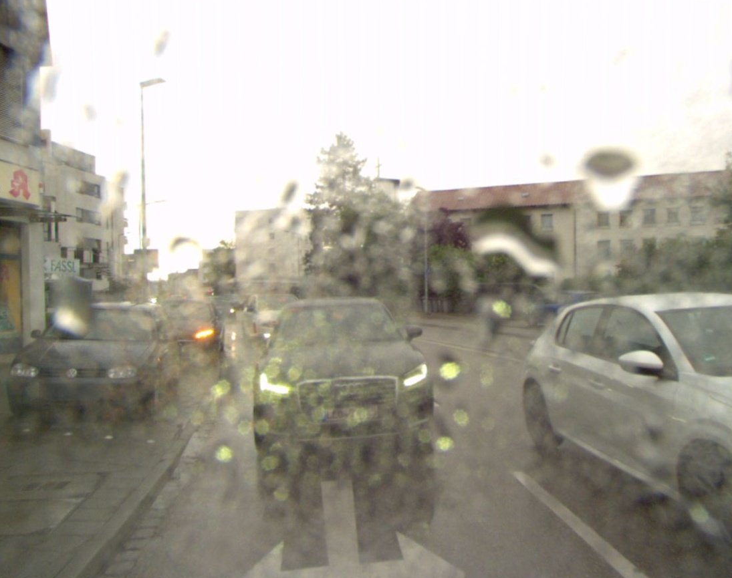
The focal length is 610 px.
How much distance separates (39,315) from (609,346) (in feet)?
46.3

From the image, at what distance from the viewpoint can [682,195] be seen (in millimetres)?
50727

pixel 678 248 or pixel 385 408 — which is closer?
pixel 385 408

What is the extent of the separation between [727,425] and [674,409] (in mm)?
496

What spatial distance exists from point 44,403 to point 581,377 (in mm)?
5885

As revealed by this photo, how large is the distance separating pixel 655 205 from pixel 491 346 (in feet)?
138

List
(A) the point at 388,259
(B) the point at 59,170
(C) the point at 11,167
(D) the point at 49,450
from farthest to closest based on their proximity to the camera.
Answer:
(B) the point at 59,170 → (A) the point at 388,259 → (C) the point at 11,167 → (D) the point at 49,450

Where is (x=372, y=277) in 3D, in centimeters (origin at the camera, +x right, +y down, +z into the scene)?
(68, -86, 4904)

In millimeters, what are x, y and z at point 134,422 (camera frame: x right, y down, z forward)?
(-3084, 1805, 8251)

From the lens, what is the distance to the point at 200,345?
13.6 meters

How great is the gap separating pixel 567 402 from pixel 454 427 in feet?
8.42

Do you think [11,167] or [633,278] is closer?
[11,167]

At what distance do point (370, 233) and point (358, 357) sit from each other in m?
37.4

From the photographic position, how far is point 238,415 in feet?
28.4

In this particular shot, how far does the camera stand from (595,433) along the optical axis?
4474mm

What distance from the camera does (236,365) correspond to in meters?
14.2

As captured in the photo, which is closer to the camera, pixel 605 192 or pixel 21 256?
pixel 21 256

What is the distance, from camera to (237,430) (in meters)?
7.73

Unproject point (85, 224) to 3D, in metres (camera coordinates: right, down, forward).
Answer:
(-27.91, -6.32, 62.40)

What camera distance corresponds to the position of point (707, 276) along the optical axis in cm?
3354

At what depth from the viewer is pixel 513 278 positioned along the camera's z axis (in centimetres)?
3747

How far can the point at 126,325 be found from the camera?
8874 millimetres

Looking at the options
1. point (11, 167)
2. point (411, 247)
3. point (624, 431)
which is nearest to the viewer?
point (624, 431)
